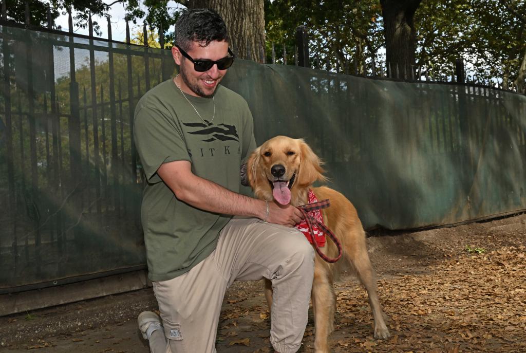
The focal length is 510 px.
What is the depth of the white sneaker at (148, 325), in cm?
323.0
